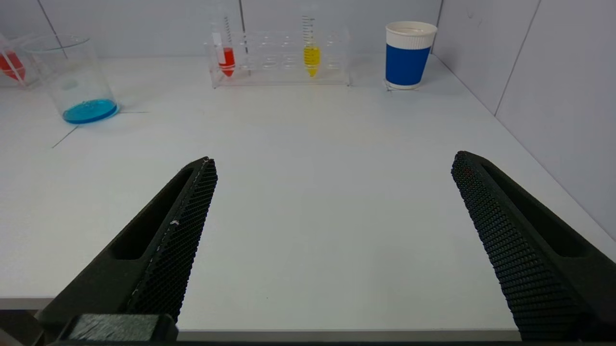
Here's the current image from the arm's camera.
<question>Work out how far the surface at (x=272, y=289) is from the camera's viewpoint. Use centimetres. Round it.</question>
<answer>24 cm</answer>
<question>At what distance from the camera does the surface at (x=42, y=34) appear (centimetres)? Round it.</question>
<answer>66 cm</answer>
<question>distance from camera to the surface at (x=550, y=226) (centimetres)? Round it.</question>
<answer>9 cm</answer>
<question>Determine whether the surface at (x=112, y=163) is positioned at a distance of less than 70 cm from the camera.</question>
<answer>yes</answer>
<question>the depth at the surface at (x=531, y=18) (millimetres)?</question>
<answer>365 mm</answer>
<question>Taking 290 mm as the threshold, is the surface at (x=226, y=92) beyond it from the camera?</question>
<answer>yes</answer>
